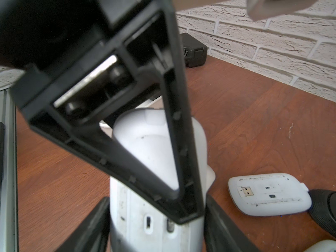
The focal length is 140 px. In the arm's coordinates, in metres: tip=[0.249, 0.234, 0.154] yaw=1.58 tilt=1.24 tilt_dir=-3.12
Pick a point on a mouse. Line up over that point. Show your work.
Mouse: pixel (147, 152)
Going straight down, the gripper lands at: (157, 204)
Offset right in the image ≈ -0.003 m
Offset up in the image ≈ 0.007 m
Image right, in the arm's axes = (cos(yaw), sin(yaw)) = (cos(1.58), sin(1.58)) = (-0.009, 1.000)
Image up, in the arm's axes = (-sin(yaw), cos(yaw)) = (-1.000, -0.009)
Move = offset right · image right + offset up · image up = -0.003 · (-0.009, 1.000) + 0.007 · (-1.000, -0.009) = (-0.007, -0.003) m
New position = tip + move = (0.249, 0.234) + (-0.007, -0.003) = (0.242, 0.231) m
Distance to move = √((-0.007)² + (-0.003)²) = 0.008 m
Lined up before the move (within 0.02 m)? 0.008 < 0.02, so yes
